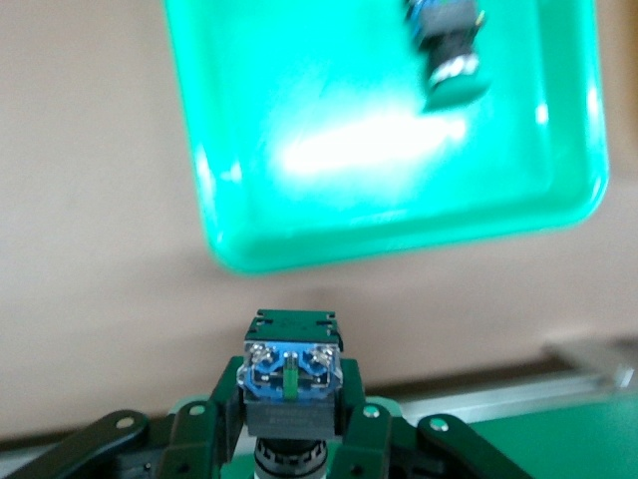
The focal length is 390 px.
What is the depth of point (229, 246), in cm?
24.9
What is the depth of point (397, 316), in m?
0.271
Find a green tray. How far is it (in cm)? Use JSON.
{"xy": [324, 162], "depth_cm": 26.2}
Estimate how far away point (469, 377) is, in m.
0.272
